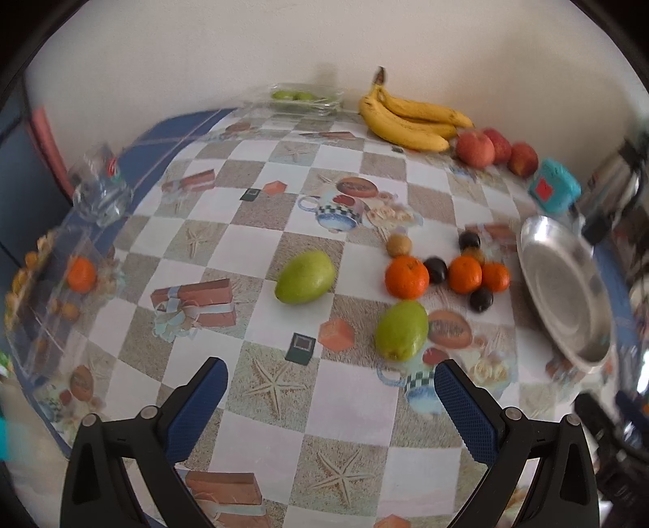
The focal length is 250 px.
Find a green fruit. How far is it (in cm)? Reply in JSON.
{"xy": [307, 275], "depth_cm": 19.4}
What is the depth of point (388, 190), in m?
0.301
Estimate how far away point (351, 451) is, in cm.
15.9
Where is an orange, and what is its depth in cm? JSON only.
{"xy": [406, 273], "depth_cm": 20.2}
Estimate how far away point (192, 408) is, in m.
0.072
